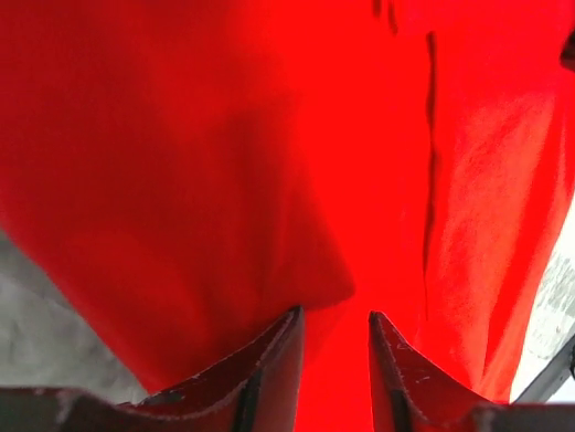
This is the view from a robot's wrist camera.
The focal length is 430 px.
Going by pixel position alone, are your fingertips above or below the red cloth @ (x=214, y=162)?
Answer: Below
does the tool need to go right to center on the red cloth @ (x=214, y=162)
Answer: No
